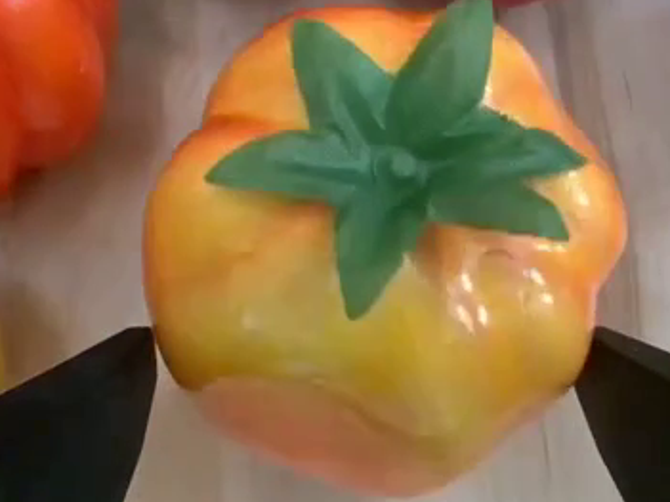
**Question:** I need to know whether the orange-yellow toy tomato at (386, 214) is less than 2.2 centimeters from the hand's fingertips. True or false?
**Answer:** False.

